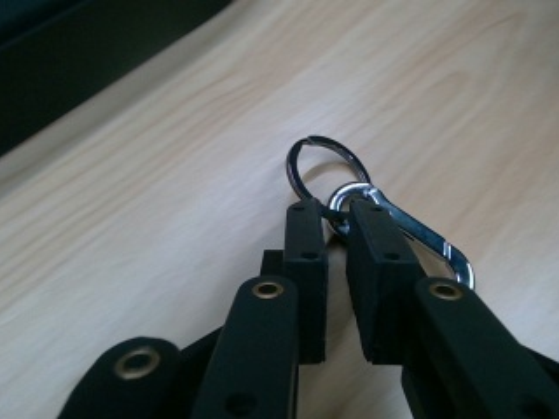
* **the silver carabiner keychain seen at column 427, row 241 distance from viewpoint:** 99mm
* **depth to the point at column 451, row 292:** 61mm
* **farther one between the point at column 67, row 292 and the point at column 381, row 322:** the point at column 67, row 292
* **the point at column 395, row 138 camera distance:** 130mm
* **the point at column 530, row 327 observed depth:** 101mm
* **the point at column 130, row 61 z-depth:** 143mm
